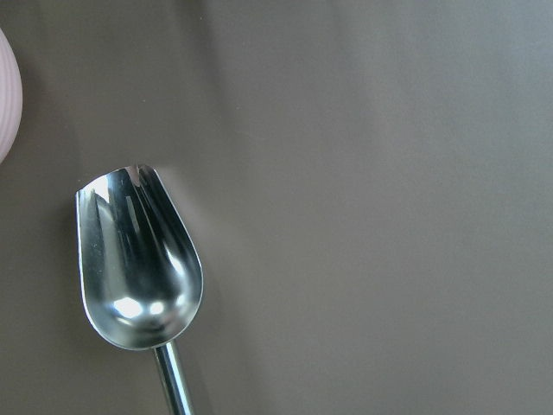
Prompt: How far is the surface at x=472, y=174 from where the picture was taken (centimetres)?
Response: The depth is 35.0cm.

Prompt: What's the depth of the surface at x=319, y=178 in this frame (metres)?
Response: I'd say 0.352m.

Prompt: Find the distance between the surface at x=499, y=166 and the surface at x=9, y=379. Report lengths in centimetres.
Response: Somewhere around 48.3cm.

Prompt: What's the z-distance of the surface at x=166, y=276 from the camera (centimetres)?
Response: The surface at x=166, y=276 sits about 33.2cm away.

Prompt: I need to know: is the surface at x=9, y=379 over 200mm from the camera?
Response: yes

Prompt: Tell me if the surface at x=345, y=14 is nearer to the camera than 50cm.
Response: yes

